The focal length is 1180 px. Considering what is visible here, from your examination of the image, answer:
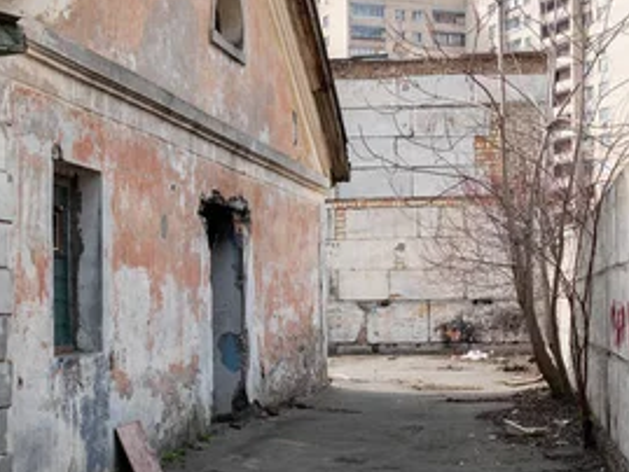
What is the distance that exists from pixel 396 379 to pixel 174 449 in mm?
10949

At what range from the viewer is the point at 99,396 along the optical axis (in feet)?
31.5

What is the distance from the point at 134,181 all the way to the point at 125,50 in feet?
3.87

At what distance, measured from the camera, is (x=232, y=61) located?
13.7 metres

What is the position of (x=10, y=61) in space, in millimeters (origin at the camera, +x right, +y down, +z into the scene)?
(-2092, -1200, 7995)

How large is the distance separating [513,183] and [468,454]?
6515mm

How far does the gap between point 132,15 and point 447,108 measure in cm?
2216

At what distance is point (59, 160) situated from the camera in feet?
29.4

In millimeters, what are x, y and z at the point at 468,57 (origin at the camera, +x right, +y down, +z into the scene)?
(3038, -3539, 23604)

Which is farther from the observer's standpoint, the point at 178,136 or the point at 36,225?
the point at 178,136

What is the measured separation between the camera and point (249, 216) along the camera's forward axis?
14.6 m

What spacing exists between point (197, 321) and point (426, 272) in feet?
57.7

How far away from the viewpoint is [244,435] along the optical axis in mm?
12959

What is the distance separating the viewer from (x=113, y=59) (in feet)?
32.5

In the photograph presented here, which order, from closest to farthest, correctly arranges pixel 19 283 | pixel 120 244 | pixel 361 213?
1. pixel 19 283
2. pixel 120 244
3. pixel 361 213

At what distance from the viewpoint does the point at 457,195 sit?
30.0 meters

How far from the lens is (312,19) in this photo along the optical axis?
16.6m

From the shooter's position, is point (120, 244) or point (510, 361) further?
point (510, 361)

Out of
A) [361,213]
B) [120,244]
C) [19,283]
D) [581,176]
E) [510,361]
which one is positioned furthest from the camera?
[361,213]

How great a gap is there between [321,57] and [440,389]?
602cm

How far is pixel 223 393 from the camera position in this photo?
14.5 metres

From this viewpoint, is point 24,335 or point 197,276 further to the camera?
point 197,276

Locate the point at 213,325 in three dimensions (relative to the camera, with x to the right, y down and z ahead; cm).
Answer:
(-124, 111, 1450)
